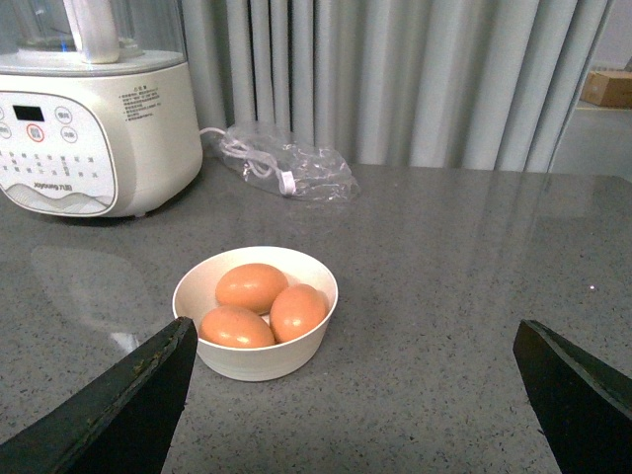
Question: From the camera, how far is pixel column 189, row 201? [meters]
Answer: ~0.529 m

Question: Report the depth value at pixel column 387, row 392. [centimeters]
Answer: ~26.8 cm

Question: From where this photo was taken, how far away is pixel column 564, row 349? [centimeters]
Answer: ~8.5 cm

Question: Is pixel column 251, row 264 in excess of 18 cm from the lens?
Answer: Yes

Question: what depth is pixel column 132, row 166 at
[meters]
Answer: ~0.423 m

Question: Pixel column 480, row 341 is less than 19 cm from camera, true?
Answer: No

